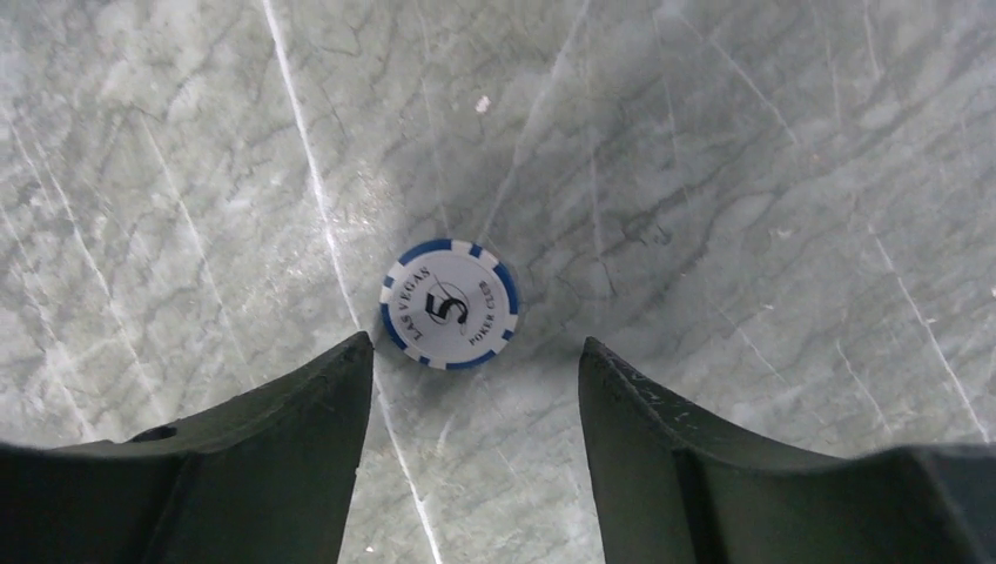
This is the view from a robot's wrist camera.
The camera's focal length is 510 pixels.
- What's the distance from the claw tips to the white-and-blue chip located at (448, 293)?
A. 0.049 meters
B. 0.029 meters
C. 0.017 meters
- C
